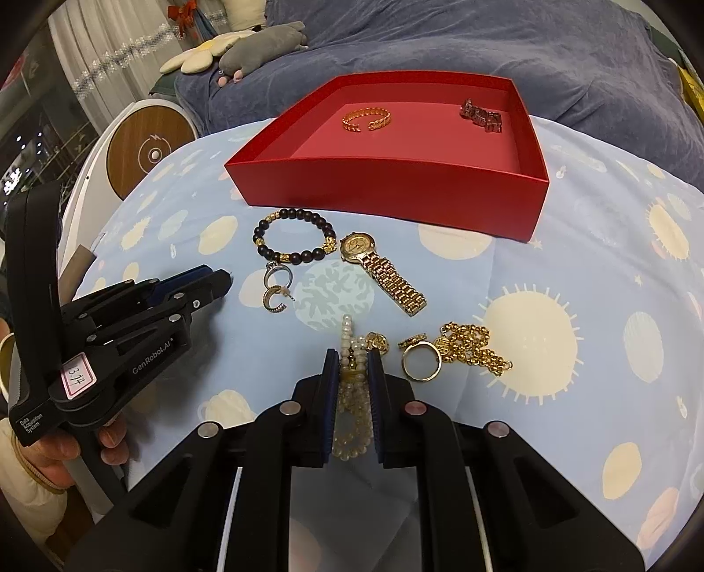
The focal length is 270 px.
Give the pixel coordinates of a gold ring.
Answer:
[421, 363]

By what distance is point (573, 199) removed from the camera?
157 mm

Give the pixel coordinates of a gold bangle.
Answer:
(368,119)

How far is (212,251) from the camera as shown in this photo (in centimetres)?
21.4

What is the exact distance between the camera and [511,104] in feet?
0.712

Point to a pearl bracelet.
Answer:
(352, 396)

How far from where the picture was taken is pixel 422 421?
6.9cm

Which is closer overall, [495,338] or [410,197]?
[495,338]

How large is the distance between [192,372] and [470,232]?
0.680ft

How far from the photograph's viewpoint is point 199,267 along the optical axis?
0.602 ft

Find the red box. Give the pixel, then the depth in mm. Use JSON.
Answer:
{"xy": [396, 194], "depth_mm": 164}

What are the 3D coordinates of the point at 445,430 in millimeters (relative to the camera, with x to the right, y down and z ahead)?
(26, 40, 65)

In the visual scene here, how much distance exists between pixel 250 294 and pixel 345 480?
0.131 metres

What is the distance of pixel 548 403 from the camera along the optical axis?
0.099 metres

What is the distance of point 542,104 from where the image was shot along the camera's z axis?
1.513 ft

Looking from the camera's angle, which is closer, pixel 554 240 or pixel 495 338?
pixel 495 338

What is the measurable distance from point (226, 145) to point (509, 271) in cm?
43.0

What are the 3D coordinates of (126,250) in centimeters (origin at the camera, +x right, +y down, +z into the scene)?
(-30.8, -4.9, 27.3)

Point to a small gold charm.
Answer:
(377, 342)

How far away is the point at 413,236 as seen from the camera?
17.3 centimetres

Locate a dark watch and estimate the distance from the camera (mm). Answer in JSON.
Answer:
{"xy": [481, 115], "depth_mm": 236}

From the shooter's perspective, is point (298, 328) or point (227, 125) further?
point (227, 125)

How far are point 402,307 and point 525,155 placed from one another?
0.162m
